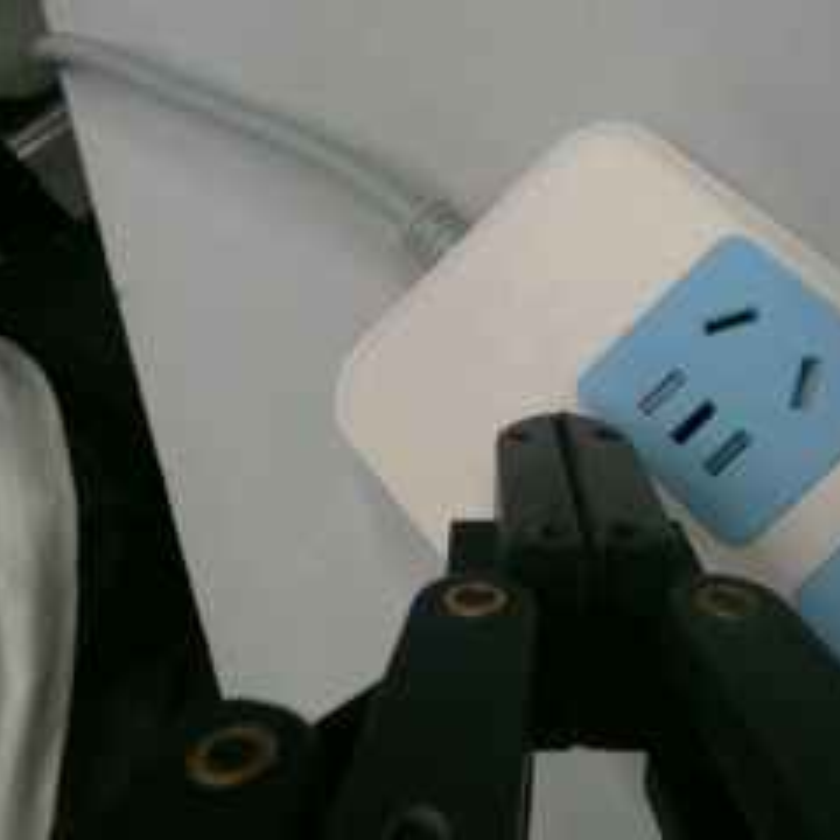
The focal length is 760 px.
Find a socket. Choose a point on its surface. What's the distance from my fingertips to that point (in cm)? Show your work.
Where the fingertips would meet: at (538, 463), depth ≈ 11.2 cm
Socket: at (743, 383), depth ≈ 10.7 cm
Ahead = object depth - fingertip depth = 10.7 - 11.2 = -0.5 cm
Right of the fingertips ≈ 2.8 cm
Down from the fingertips ≈ -1.2 cm
Distance = sqrt(ahead^2 + right^2 + down^2) = sqrt((-0.5)^2 + 2.8^2 + (-1.2)^2) = 3.1 cm
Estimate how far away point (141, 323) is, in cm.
18.8
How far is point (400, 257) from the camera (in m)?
0.17
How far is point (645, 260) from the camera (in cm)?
11.6
